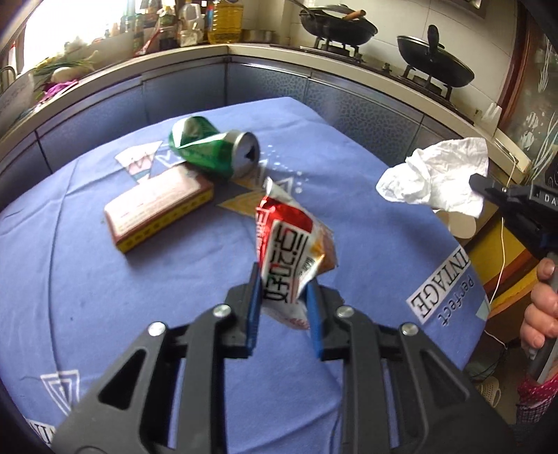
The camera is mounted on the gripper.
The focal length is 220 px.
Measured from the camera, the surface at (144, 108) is 537 mm away.
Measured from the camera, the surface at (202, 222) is 215 mm away.
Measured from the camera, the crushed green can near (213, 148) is 199 mm away.
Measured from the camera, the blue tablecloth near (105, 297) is 145 mm away.
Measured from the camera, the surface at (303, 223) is 100 mm away.
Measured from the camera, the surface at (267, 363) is 143 mm away.
